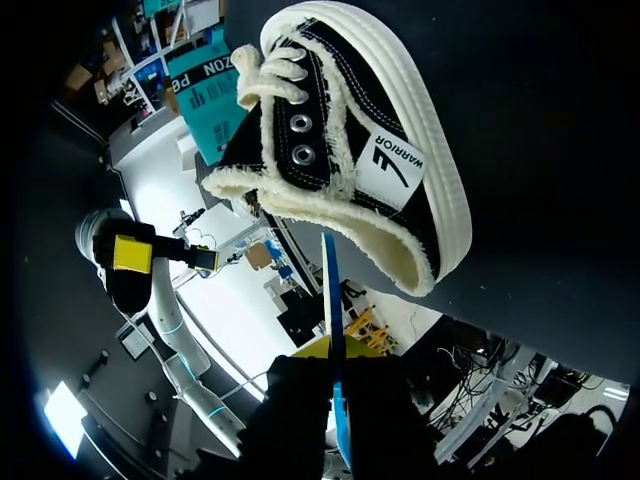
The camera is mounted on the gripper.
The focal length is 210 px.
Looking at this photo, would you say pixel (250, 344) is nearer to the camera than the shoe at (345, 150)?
No
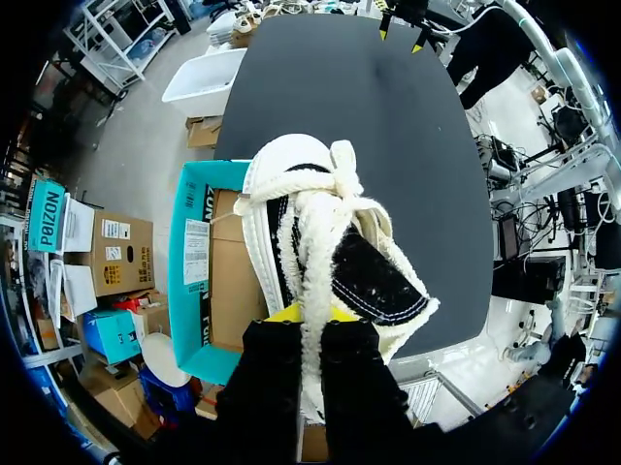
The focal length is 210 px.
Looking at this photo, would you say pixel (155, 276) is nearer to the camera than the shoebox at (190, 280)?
No
